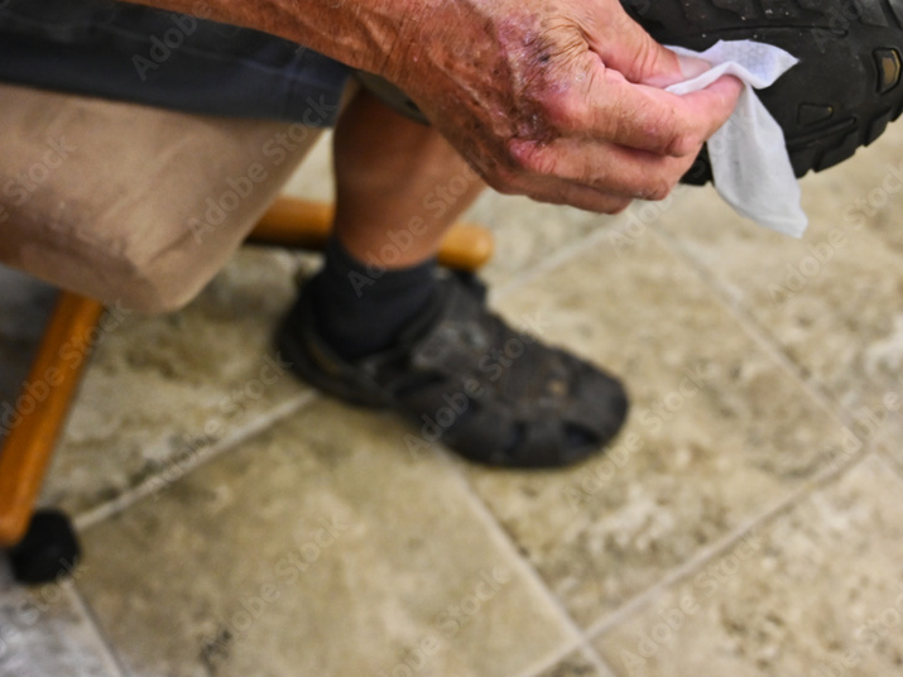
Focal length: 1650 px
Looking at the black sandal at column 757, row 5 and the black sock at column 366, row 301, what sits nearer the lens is the black sandal.
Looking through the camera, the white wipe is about 0.811 m away.
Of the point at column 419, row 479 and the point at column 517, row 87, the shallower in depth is the point at column 517, row 87.
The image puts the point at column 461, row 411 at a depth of 1.080 m.
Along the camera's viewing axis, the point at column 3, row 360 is 1.100 m out.
